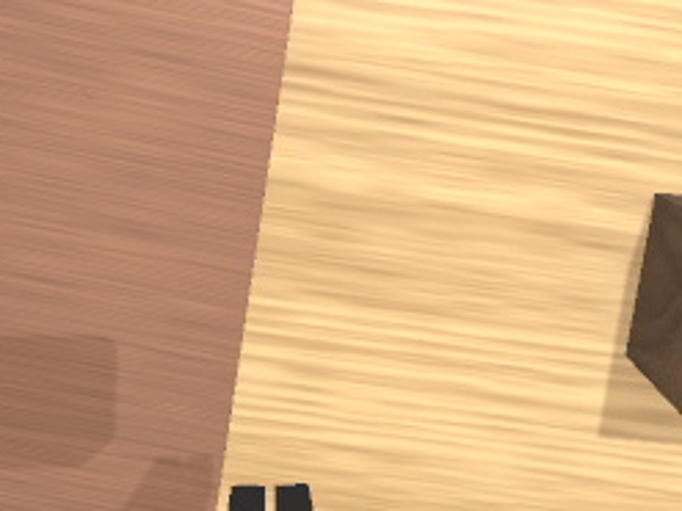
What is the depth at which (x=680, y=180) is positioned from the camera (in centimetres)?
27.9

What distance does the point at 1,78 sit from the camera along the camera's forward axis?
0.843 feet

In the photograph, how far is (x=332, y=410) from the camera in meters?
0.292

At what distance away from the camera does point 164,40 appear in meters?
0.257

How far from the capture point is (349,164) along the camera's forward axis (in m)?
0.271

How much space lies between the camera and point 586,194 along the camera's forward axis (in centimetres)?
27.9

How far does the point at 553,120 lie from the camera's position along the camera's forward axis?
0.271 m
